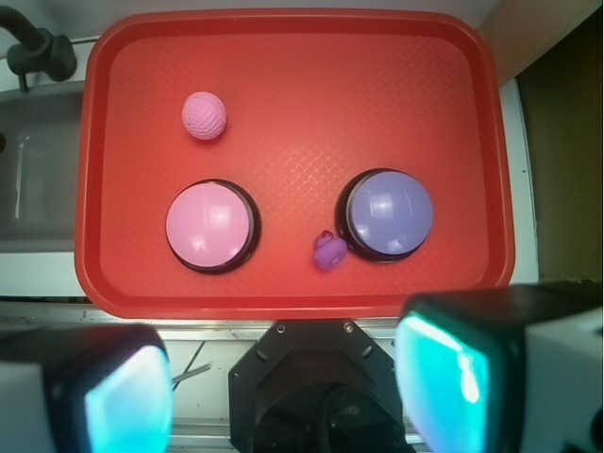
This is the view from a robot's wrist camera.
(1) Any idea how far the red tray @ (284,66) is from the pink dimpled ball @ (205,115)? Measure in centimetres.
Solution: 10.4 cm
(2) how far is it the purple button @ (389,209) to the pink dome button @ (209,224)
Measure in centimetres.
Solution: 15.2 cm
(3) width check, the pink dimpled ball @ (205,115) vs 7 cm: is it wider
Solution: No
(4) Does the pink dome button @ (209,224) or the red tray @ (284,66) sit farther from the camera?
Solution: The red tray
(5) Looking at the purple button @ (389,209), how wide is it? Measure in centimetres.
Solution: 7.5 cm
(6) From the camera, how far is the pink dimpled ball @ (205,115)? Measure in centimetres.
Solution: 27.1 cm
